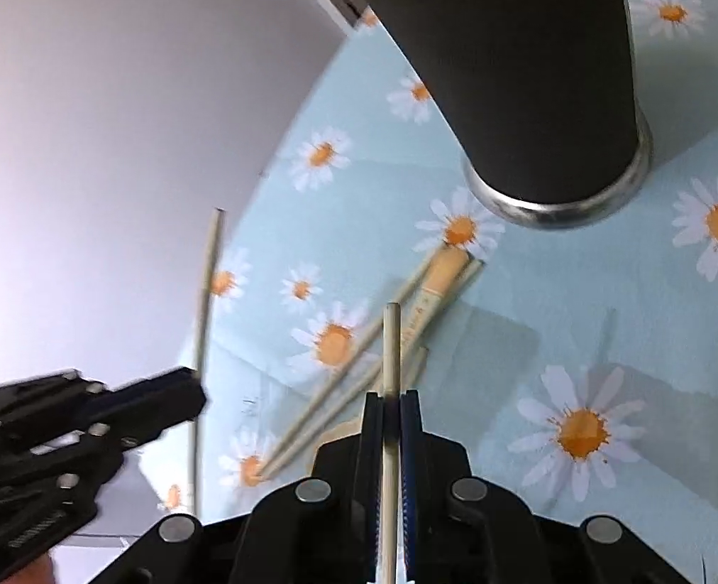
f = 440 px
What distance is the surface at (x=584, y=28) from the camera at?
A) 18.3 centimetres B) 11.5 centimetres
B

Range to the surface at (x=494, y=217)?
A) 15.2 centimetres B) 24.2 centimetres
B

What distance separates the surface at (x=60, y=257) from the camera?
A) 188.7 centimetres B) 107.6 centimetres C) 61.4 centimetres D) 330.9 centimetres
B

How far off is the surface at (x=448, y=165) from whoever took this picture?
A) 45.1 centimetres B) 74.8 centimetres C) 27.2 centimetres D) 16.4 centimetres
C

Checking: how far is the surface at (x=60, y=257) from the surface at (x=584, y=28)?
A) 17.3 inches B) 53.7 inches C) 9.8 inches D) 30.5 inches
B

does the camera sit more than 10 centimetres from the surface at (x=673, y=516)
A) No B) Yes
B

